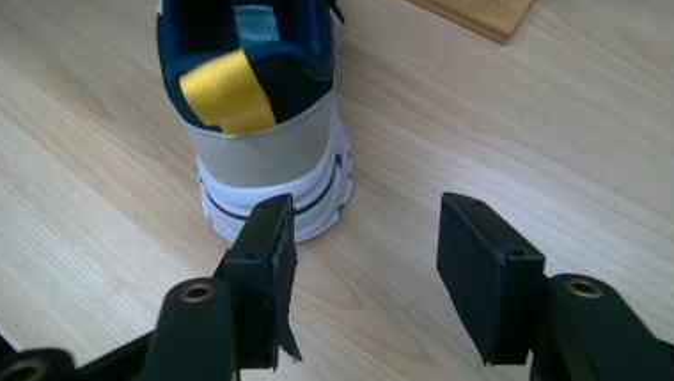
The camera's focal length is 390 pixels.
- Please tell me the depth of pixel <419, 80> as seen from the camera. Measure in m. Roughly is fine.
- About 0.24 meters
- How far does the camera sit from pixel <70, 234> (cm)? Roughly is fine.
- About 21 centimeters
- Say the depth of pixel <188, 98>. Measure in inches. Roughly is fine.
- About 4 inches
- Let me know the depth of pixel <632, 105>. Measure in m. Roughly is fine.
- About 0.23 meters
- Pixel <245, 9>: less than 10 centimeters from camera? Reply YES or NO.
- NO
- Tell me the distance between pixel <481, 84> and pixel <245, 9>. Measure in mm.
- About 144 millimeters
